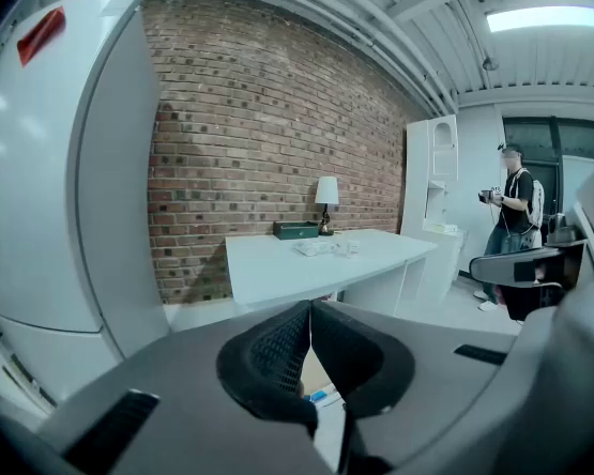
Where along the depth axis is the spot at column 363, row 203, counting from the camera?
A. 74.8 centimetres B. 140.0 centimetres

B. 140.0 centimetres

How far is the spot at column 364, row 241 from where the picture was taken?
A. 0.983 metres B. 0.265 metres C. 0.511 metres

A. 0.983 metres

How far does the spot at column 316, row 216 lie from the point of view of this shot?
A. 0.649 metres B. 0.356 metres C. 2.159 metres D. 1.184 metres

D. 1.184 metres

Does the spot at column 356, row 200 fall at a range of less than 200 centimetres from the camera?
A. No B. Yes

B. Yes

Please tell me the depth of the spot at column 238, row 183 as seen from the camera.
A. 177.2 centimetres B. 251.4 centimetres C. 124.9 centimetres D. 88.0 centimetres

D. 88.0 centimetres

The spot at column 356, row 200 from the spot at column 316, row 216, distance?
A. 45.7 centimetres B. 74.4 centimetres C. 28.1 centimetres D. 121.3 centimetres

A. 45.7 centimetres

